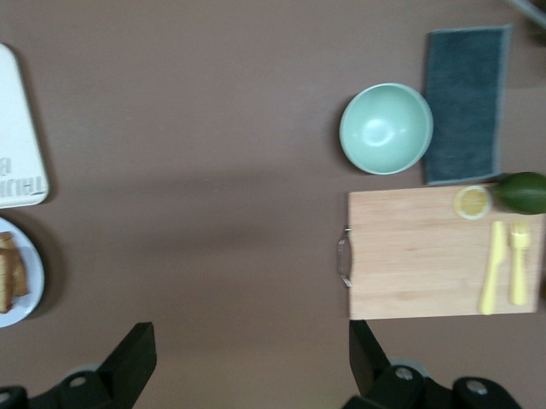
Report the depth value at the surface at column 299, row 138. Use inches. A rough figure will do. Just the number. 22
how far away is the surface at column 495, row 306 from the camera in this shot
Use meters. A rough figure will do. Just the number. 0.59
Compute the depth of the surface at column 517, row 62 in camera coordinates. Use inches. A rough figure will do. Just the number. 20
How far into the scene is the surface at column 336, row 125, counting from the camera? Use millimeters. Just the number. 541
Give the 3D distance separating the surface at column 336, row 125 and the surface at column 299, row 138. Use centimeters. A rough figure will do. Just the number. 6
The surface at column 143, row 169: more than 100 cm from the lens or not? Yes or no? No
